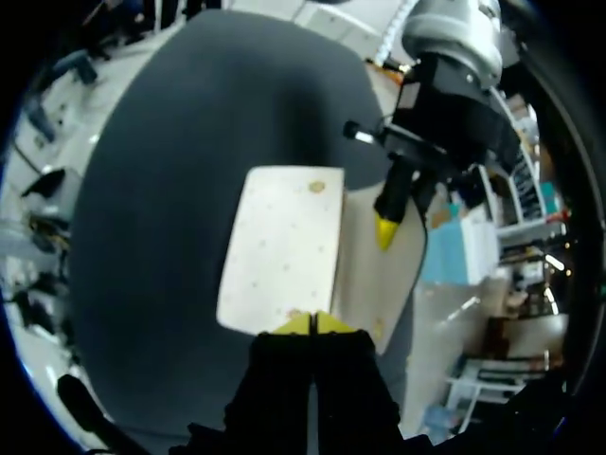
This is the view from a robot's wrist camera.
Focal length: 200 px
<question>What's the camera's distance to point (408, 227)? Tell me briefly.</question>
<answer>Maybe 6.6 inches.</answer>
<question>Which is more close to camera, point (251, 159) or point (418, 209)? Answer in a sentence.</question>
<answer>Point (418, 209) is closer to the camera.</answer>
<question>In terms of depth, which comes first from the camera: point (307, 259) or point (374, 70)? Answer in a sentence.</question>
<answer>Point (307, 259) sits closer.</answer>
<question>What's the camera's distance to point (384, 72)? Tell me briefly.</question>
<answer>About 84.0 inches.</answer>
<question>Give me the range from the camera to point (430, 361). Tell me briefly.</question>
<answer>Around 69.8 inches.</answer>
